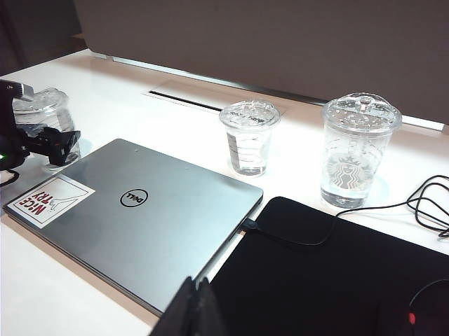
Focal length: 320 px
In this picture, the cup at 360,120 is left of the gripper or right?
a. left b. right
b.
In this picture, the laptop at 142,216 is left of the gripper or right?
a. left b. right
a.
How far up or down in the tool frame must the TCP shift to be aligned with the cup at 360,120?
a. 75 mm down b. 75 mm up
a.
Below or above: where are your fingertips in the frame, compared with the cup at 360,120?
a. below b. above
a.
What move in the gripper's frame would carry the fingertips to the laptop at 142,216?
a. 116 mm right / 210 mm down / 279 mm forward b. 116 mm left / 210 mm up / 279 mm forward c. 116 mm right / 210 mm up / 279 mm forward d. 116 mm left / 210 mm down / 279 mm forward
d.
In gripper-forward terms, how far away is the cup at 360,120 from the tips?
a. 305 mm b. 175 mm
a.
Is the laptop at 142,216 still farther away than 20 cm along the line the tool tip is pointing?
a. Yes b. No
a.
